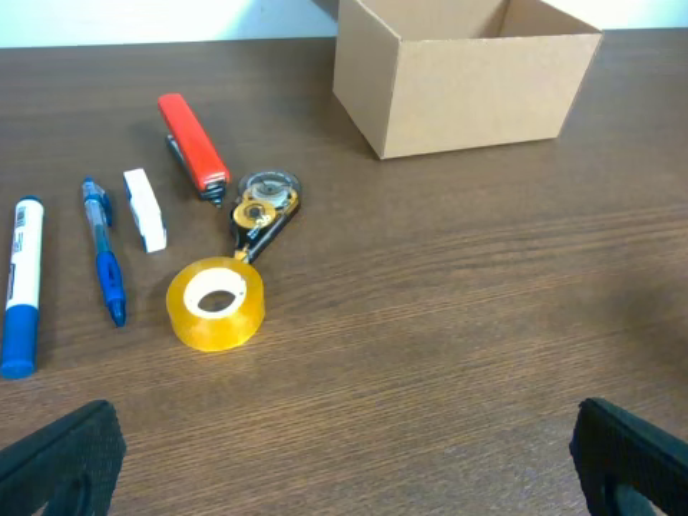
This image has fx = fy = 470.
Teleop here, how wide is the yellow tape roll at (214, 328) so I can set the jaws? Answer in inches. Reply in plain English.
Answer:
That'd be about 2.0 inches.
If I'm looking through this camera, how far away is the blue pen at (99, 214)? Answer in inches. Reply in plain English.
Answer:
Estimated at 12.3 inches.
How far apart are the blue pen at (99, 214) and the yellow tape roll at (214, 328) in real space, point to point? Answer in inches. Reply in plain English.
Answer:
I'd say 5.3 inches.
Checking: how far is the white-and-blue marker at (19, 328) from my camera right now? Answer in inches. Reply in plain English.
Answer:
The depth is 9.5 inches.
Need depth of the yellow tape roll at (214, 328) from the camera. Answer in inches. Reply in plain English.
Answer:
Roughly 9.8 inches.
